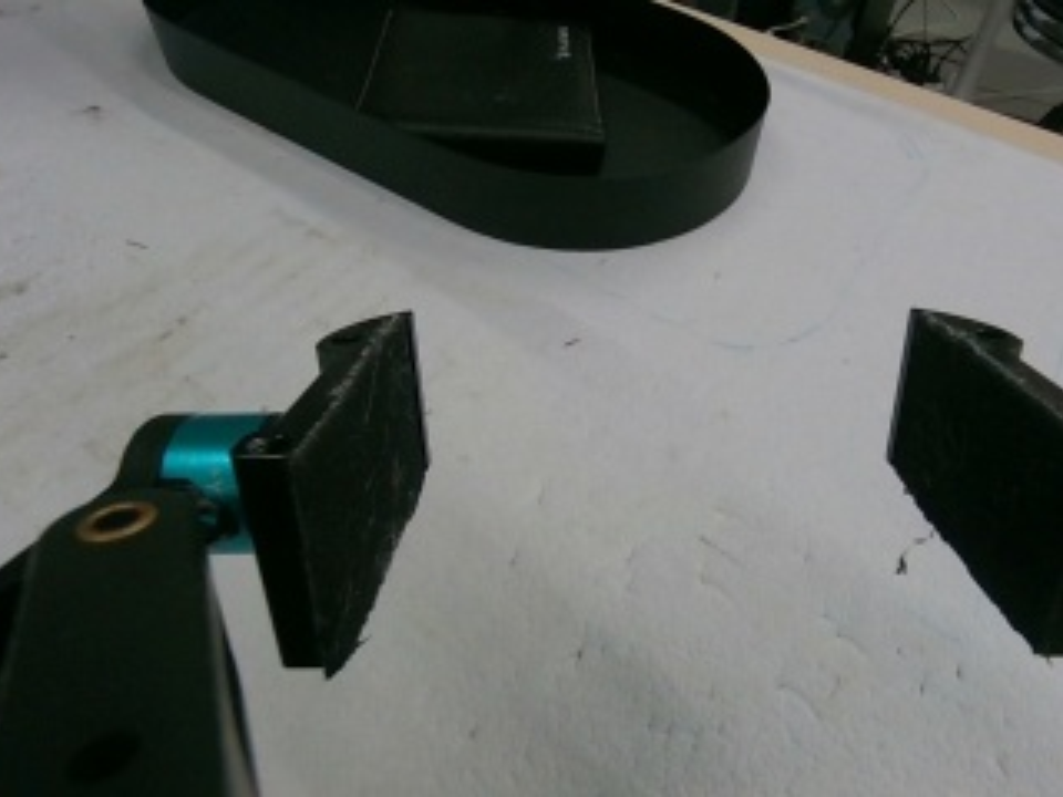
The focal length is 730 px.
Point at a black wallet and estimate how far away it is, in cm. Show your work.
Position in the image: (480, 78)
Opposite edges: (367, 75), (598, 101)
Apparent size = sqrt((598 - 367)^2 + (101 - 75)^2) = 232 px
Actual size ≈ 9.5 cm
Depth = focal length * actual size / apparent size = 730 * 9.5 / 232 = 29.9 cm
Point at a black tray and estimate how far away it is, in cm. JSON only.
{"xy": [695, 74], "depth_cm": 33.1}
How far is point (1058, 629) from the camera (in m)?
0.080
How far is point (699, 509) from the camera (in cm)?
18.7
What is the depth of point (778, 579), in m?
0.176
